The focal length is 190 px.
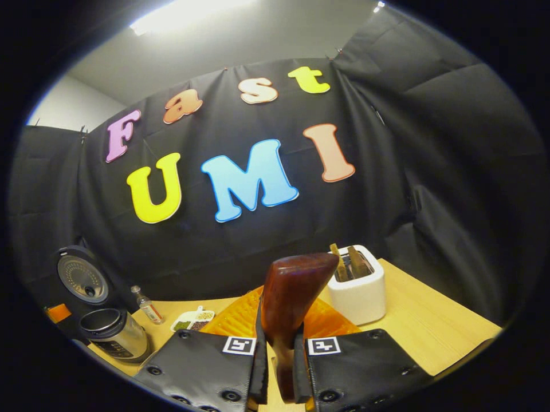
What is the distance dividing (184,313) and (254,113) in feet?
3.231

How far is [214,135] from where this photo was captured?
0.702m

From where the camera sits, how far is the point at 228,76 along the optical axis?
74.4cm

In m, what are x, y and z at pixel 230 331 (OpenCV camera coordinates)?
(-0.024, 0.072, 0.071)

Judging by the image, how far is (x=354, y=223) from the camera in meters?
0.720

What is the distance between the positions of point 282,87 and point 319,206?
0.708 meters

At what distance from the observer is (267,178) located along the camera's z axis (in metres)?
0.702

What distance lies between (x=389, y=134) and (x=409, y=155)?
6.16 inches

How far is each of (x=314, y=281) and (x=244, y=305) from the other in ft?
0.198

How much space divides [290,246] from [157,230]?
56.6 centimetres

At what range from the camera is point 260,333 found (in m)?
0.069

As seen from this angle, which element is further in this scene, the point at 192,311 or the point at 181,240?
the point at 181,240

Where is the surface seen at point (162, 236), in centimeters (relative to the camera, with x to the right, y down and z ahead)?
(-47.6, 14.3, 65.6)

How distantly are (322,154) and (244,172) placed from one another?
0.331 metres

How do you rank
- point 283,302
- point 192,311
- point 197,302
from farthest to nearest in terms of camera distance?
point 197,302
point 192,311
point 283,302

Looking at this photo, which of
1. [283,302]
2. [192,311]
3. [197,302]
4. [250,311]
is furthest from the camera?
[197,302]

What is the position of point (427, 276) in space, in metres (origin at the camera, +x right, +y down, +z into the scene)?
(0.646, 0.335, 0.516)

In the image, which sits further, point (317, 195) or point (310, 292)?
point (317, 195)

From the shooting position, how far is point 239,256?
26.86 inches

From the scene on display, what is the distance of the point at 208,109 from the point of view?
705 mm

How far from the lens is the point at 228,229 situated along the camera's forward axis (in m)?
0.684

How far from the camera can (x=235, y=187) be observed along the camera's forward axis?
69.1 cm

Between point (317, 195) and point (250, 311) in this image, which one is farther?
point (317, 195)
